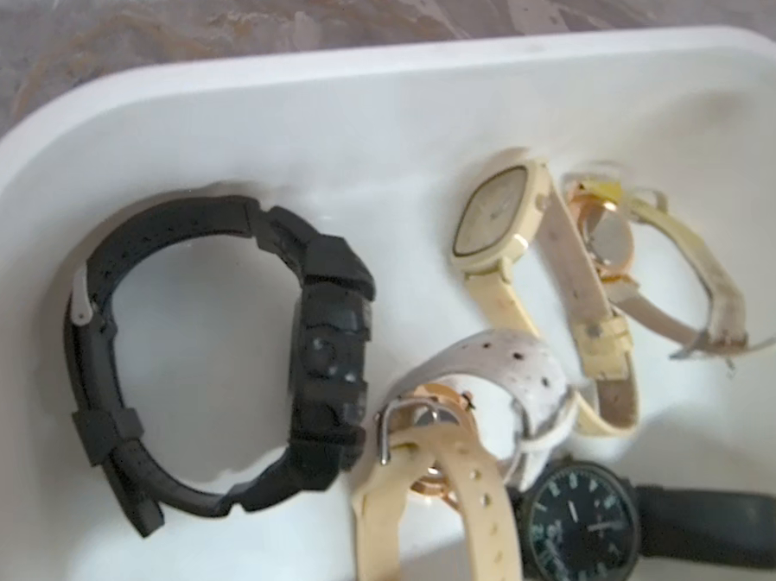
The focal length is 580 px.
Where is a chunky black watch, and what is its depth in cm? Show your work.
Location: (337, 285)
Edges: (188, 196), (259, 509)
Size in the image = √((259 − 188)² + (509 − 196)²) = 321 px
Actual size ≈ 7.0 cm
Distance = focal length × actual size / size in the image = 580 × 7.0 / 321 = 12.6 cm
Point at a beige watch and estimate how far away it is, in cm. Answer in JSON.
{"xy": [516, 213], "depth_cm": 16.6}
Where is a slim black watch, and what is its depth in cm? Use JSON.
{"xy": [596, 522], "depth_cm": 18.0}
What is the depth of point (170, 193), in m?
0.137
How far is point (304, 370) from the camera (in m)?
0.124
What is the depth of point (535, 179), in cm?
16.7
